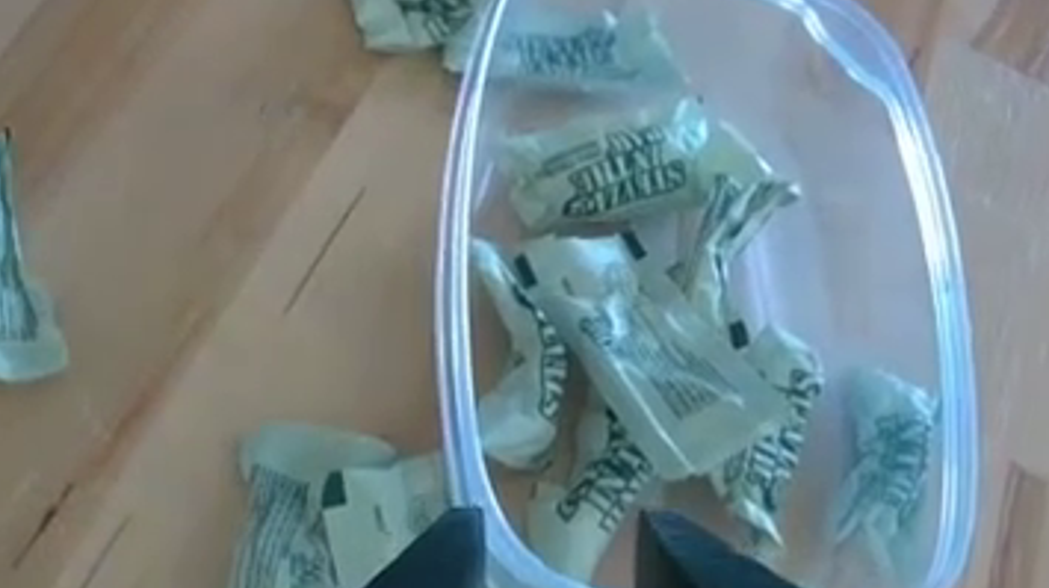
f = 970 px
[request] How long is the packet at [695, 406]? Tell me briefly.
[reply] Along its longest axis, the packet at [695, 406] measures 61 millimeters.
